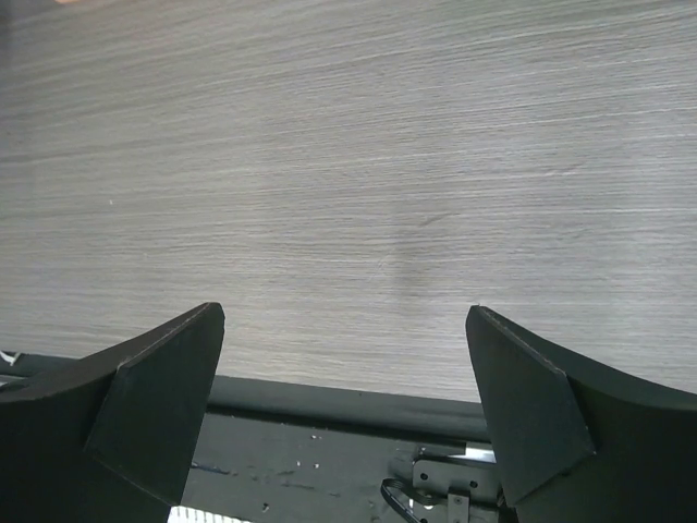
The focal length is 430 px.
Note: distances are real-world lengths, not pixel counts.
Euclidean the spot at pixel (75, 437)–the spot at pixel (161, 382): 0.031 m
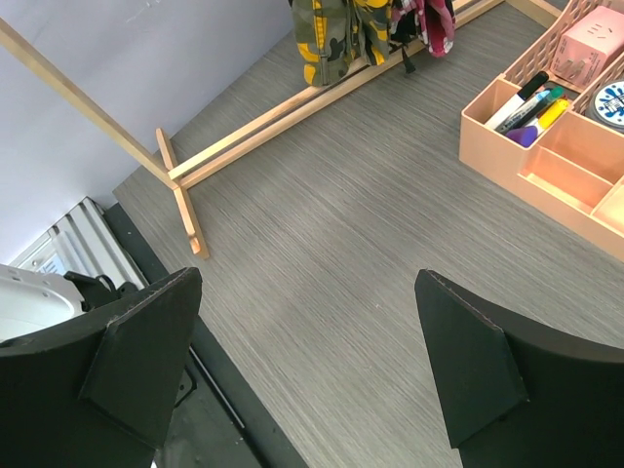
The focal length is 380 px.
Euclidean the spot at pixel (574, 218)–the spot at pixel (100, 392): 0.461 m
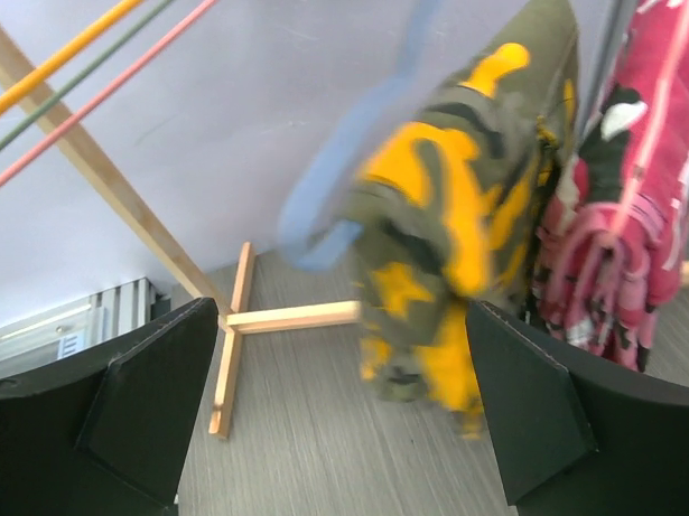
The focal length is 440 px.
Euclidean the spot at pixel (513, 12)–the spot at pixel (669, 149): 0.364 m
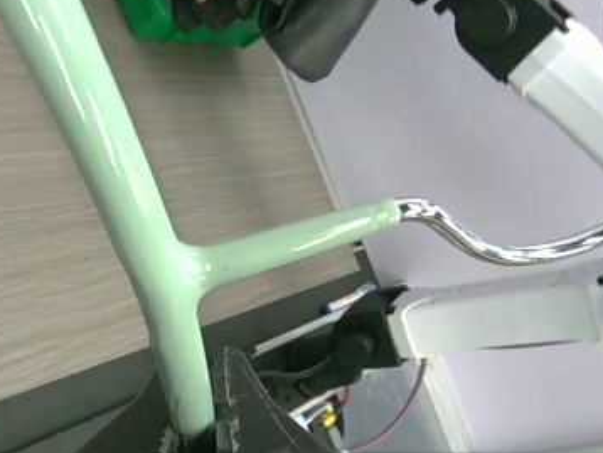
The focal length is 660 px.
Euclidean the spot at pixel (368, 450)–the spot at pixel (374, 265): 0.316 m
